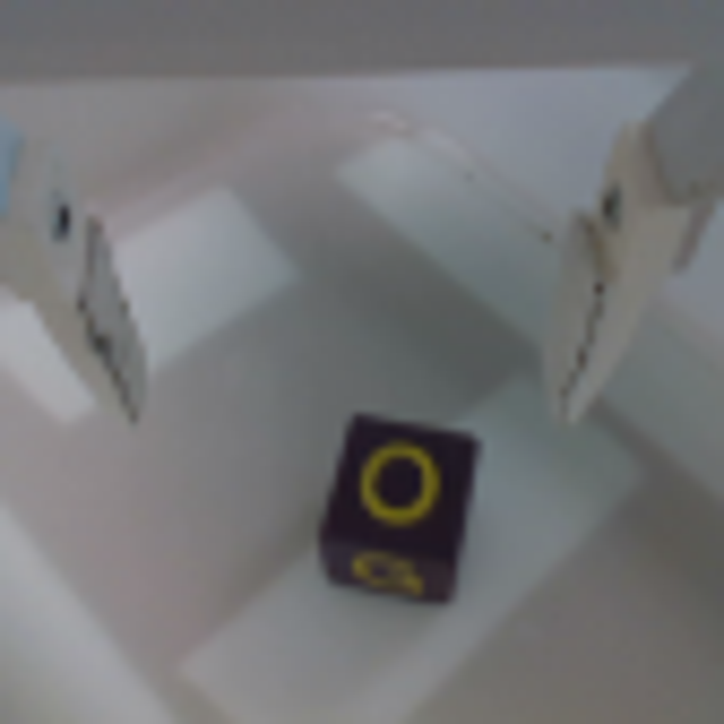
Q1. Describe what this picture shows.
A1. A blurry view between two pale gripper fingers shows a dark purple block with yellow markings resting on a light grey and white surface.

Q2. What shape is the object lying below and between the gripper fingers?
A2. It is shaped like a cube.

Q3. Is the purple block at pixel (392,504) in excess of 38 centimetres from the lens?
A3. No

Q4. Which is nearest the camera out of the surface at (168,193) and the surface at (271,521)?
A4. The surface at (271,521)

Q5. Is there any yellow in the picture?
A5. Yes, there are yellow markings in the picture.

